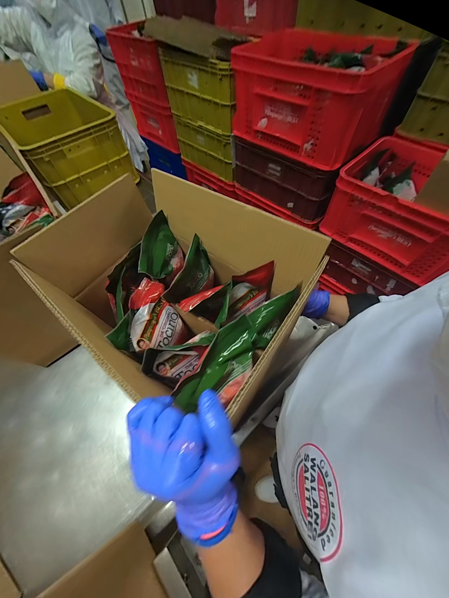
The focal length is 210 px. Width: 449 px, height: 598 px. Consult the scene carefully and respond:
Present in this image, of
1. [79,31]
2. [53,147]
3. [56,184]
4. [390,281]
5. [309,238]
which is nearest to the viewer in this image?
[309,238]

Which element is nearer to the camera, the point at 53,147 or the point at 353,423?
the point at 353,423

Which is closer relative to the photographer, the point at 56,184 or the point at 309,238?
the point at 309,238

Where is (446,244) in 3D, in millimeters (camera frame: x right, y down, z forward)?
(697, -173, 675)

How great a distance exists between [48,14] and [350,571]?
6.006ft

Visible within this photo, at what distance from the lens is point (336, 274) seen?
3.528ft

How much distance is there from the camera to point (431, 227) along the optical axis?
2.203 ft

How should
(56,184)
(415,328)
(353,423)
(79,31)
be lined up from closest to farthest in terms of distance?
1. (353,423)
2. (415,328)
3. (56,184)
4. (79,31)

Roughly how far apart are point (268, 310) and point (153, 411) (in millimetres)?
232

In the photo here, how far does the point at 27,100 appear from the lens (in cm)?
91.6

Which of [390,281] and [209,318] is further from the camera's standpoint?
[390,281]

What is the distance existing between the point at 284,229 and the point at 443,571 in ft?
1.124

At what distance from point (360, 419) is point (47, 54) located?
1798 millimetres

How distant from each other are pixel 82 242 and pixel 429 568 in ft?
1.856

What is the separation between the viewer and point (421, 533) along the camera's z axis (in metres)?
0.119

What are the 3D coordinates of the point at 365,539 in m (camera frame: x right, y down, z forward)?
(0.091, 0.156, 0.139)

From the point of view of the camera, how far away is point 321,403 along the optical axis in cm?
22.6

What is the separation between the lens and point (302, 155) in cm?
83.0

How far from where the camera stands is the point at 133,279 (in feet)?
1.620

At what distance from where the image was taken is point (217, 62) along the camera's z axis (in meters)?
0.821

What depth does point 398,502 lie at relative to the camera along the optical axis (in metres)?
0.133

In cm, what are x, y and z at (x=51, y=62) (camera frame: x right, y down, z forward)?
(-83.6, -114.1, 103.7)

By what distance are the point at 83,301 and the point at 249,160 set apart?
933 millimetres
